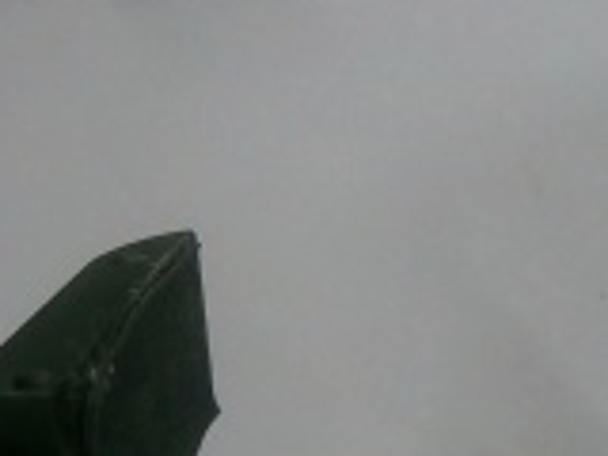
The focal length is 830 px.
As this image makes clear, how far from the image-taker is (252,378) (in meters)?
0.209

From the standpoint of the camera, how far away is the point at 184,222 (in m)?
0.255

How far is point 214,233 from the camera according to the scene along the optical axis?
248 millimetres

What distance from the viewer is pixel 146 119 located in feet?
0.962

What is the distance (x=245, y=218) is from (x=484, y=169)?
0.071m

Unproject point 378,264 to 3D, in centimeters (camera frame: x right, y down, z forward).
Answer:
(2.1, 1.0, 22.3)

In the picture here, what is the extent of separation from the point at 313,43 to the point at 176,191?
7.7cm

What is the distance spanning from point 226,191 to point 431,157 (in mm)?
63

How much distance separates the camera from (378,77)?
0.913 ft

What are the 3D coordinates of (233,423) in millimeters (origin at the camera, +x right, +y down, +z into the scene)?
(-16, 47, 201)

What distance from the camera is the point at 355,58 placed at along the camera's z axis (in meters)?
0.288

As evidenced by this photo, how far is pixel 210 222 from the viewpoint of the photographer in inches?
9.91

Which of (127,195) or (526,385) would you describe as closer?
(526,385)

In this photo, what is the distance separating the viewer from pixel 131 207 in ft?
0.871

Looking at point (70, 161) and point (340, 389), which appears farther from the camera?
point (70, 161)

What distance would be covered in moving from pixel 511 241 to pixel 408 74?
8.3 cm

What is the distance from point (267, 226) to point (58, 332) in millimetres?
164

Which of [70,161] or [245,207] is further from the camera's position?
[70,161]

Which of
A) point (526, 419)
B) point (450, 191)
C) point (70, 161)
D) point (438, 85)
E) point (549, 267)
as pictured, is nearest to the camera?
point (526, 419)

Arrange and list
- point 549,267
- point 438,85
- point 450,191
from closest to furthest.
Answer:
1. point 549,267
2. point 450,191
3. point 438,85

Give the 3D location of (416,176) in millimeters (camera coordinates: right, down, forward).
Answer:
(33, -15, 243)

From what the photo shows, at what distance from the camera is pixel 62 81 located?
0.322m

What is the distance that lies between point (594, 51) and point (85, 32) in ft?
0.635
